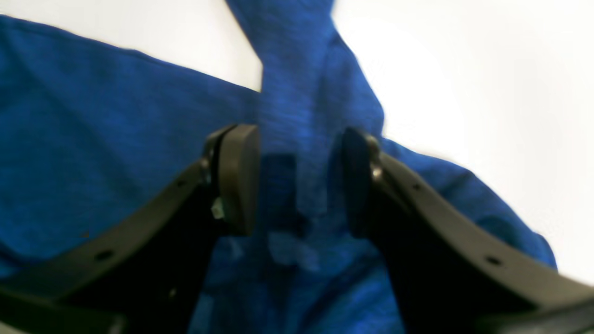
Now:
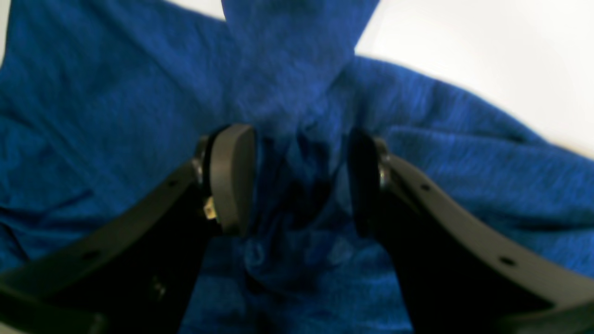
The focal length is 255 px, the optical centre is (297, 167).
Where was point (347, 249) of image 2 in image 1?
[220, 264]
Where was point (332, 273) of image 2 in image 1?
[206, 288]
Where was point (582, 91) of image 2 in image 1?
[414, 122]
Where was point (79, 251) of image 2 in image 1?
on the gripper
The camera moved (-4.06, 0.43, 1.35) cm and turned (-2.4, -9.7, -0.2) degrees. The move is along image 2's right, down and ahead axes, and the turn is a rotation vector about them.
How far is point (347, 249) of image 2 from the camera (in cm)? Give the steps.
In image 1: (220, 264)
Lens distortion: small
With the camera's turn undone = (220, 264) rotated by (2.4, 9.7, 0.2) degrees = (266, 249)
Parallax in x = 266 − 347 = -81 px
Pixels from centre = 266 − 297 = -31 px
Depth = (focal length × move right − pixels from centre × move ahead) ÷ parallax = (255 × (-4.06) − (-31) × 1.35) ÷ (-81) = (-1035.3 − (-41.85)) ÷ (-81) = -993.45 ÷ (-81) = 12.3 cm
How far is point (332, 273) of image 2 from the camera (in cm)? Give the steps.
In image 1: (206, 288)
Lens distortion: small
With the camera's turn undone = (206, 288) rotated by (2.4, 9.7, 0.2) degrees = (253, 270)
Parallax in x = 253 − 332 = -79 px
Pixels from centre = 253 − 297 = -44 px
Depth = (focal length × move right − pixels from centre × move ahead) ÷ parallax = (255 × (-4.06) − (-44) × 1.35) ÷ (-79) = (-1035.3 − (-59.4)) ÷ (-79) = -975.9 ÷ (-79) = 12.4 cm
